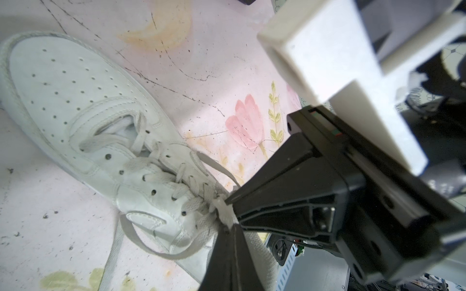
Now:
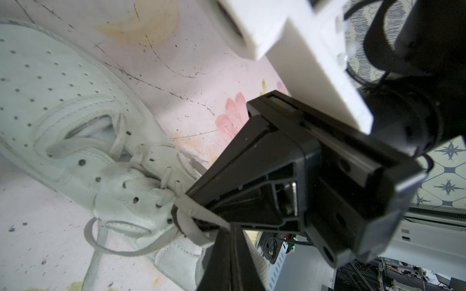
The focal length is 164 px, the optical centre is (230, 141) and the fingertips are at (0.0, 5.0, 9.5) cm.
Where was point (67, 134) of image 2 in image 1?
[96, 131]
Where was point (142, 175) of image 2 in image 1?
[160, 169]
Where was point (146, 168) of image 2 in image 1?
[163, 163]
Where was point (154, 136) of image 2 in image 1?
[169, 135]
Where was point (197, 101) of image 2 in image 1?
[208, 103]
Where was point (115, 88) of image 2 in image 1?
[135, 91]
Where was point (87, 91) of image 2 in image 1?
[112, 93]
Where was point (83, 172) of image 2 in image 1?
[109, 165]
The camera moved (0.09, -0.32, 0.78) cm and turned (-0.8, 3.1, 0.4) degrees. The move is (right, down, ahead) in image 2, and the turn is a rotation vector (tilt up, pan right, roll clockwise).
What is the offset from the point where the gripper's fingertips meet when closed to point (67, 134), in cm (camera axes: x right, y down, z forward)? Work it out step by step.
Match in image 1: (96, 131)
Lens distortion: small
With the camera's turn undone = (96, 131) rotated by (0.8, -3.1, -0.4) degrees = (80, 129)
Shift in x = 80 − 67 = 13 px
Pixels from centre = 80 − 230 = -150 px
Depth = (focal length × move right − pixels from centre × move ahead) / shift = (164 × 0.09 − (-150) × 0.78) / 13 = (14.76 − (-117)) / 13 = 131.76 / 13 = 10.1 cm
Right of the camera = (x − centre x) × depth / focal length = (67 − 230) × 10.1 / 164 = -10.0 cm
Down from the camera = (y − centre y) × depth / focal length = (134 − 141) × 10.1 / 164 = -0.4 cm
Offset = (right, down, depth) − fingertips = (-10.0, -0.4, 10.1) − (0.0, 5.0, 9.5) = (-10.0, -5.4, 0.6) cm
Would the fingertips close on that exact spot? no
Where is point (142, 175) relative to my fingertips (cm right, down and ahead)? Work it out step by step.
Match in image 1: (160, 169)
Lens distortion: small
With the camera's turn undone = (160, 169) rotated by (0.8, -3.1, -0.4) degrees = (150, 168)
Shift in x = 150 − 142 = 8 px, too small to triangulate
Depth ≈ 11.1 cm
Right of the camera ≈ -5.9 cm
Down from the camera ≈ 2.1 cm
Offset = (right, down, depth) − fingertips = (-5.9, 2.1, 11.1) − (0.0, 5.0, 9.5) = (-5.9, -2.9, 1.6) cm
Would the fingertips close on that exact spot? no
